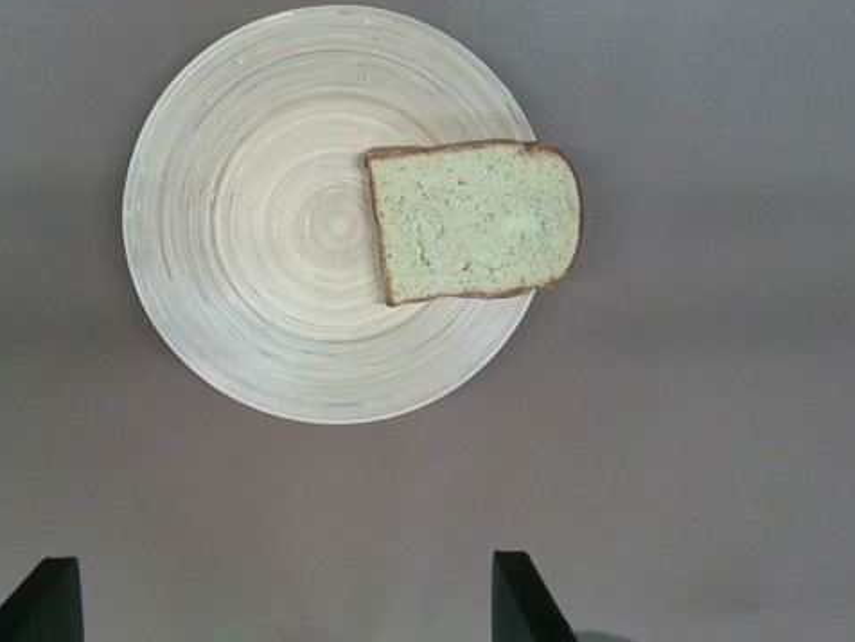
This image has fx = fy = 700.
To get the bread over to the plate located at x=277, y=225, would it have to go right or left in the image?
Answer: left
Should the gripper move up or down in the image if it needs to get closer to the plate located at x=277, y=225?
Answer: up
